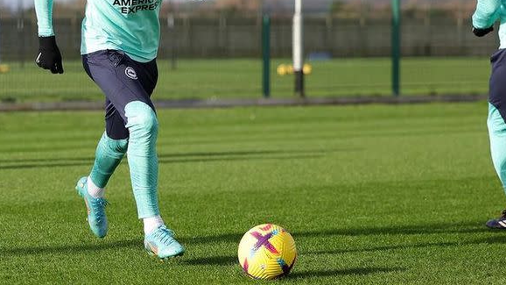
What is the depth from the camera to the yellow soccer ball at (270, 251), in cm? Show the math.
Edges: (237, 252), (297, 252)
Physical span across the view: about 31.2 cm
Span in pixels = 297 - 237 = 60 px
Focal length: about 1050 px
Distance from the camera = focal length * physical span / span in pixels = 1050 * 31.2 / 60 = 546.0 cm
